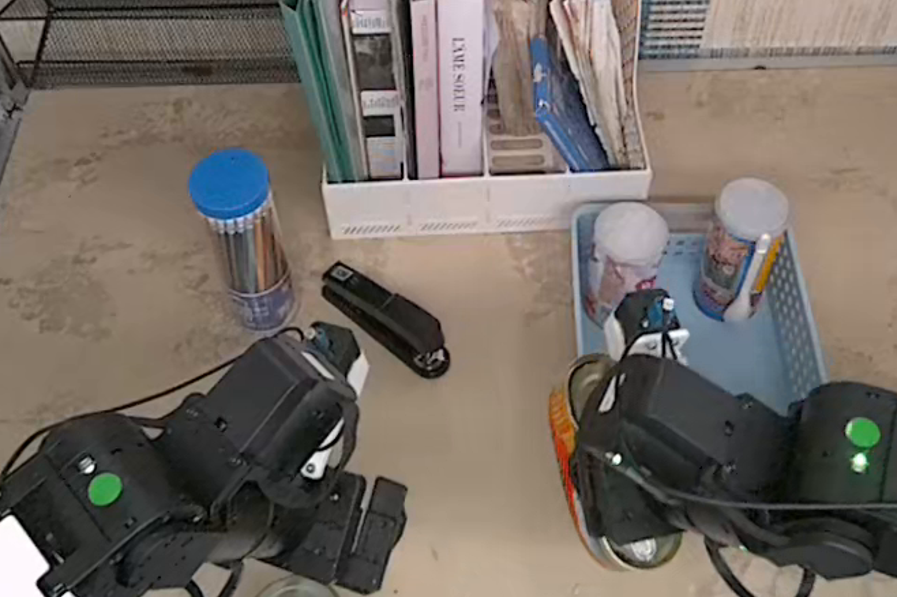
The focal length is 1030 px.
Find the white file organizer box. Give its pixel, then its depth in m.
(488, 30), 0.957 m
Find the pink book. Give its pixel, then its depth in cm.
(451, 102), 101.3 cm
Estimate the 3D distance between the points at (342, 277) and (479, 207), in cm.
15.3
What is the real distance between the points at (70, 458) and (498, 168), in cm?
70.7
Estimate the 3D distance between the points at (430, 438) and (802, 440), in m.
0.532
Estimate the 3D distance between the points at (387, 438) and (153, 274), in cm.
29.7
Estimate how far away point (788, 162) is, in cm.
114.6
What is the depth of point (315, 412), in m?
0.542
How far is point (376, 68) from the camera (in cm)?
97.5
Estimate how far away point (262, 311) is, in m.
0.987
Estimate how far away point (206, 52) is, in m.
1.239
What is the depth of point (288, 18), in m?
0.853
